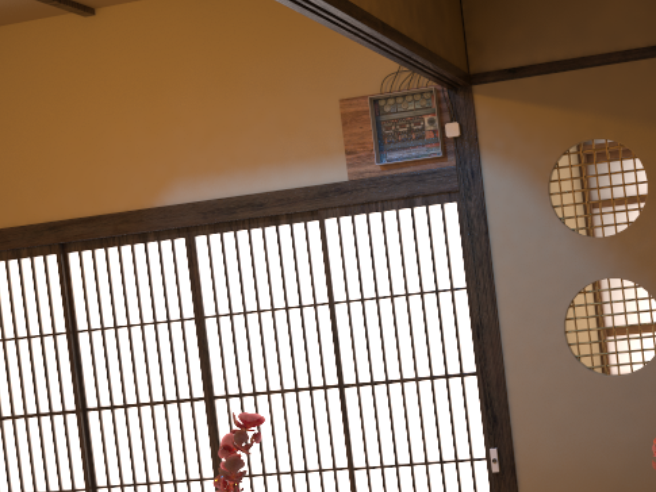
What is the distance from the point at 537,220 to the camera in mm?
5111

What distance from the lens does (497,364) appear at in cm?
516

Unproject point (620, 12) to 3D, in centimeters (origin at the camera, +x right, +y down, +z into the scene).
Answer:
(123, -98, 499)

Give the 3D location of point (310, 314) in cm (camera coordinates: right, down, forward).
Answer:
(-11, 43, 757)

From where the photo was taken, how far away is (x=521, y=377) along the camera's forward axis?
16.9 ft

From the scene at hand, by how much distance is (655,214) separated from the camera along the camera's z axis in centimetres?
494

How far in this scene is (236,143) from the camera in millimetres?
5575

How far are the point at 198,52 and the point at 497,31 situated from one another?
1.40 metres

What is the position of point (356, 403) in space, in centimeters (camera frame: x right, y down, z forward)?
(18, 97, 734)

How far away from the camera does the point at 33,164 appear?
5920 mm

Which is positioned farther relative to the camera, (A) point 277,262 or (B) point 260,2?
(A) point 277,262

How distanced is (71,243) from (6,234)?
1.05 ft

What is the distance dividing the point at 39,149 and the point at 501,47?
2.27m

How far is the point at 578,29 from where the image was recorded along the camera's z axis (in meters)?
5.05

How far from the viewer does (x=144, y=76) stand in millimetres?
5725

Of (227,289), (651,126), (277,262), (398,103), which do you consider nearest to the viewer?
(651,126)

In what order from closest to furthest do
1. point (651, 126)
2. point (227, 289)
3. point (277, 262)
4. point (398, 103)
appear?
point (651, 126), point (398, 103), point (227, 289), point (277, 262)

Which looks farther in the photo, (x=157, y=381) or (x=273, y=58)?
(x=157, y=381)

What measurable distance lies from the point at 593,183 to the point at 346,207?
36.0ft

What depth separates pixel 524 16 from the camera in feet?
16.8

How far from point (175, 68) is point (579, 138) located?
1.90 m

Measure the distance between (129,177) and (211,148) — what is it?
1.44 ft

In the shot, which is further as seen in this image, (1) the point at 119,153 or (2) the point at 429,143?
(1) the point at 119,153
